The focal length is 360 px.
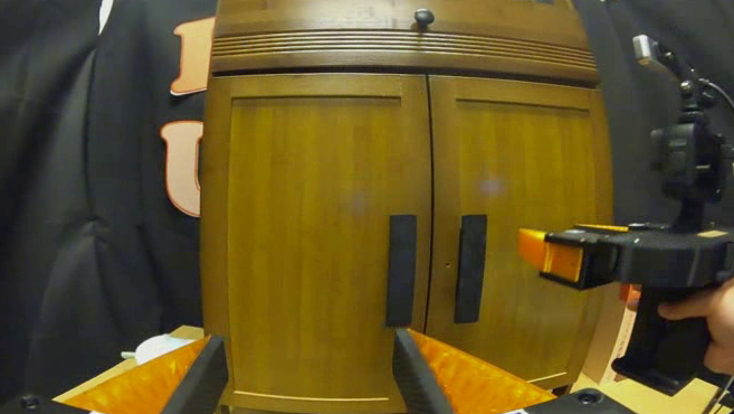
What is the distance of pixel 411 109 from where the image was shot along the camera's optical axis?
41.2 centimetres

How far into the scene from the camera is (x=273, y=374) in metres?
0.42

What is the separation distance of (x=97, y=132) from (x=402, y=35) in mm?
1012

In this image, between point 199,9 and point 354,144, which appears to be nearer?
point 354,144

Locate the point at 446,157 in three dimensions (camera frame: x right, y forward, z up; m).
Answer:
(0.095, 0.413, 0.065)

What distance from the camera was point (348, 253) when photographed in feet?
1.36

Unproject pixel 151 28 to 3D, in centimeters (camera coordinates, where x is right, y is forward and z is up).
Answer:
(-72.2, 91.6, 69.2)

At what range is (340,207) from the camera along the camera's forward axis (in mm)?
412

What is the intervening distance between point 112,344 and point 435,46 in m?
1.25

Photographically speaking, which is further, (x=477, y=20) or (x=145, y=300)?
(x=145, y=300)

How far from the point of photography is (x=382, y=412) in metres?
0.43

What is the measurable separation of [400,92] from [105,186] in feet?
3.25

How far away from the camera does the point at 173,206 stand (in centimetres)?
97.7

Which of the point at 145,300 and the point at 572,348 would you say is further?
the point at 145,300

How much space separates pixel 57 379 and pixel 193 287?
599mm

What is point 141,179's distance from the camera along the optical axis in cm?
97.2

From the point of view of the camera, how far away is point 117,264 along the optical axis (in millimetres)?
928

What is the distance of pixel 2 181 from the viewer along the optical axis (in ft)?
1.79

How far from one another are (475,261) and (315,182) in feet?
0.70

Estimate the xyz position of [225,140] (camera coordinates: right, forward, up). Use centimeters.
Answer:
(-16.8, 39.4, 8.9)
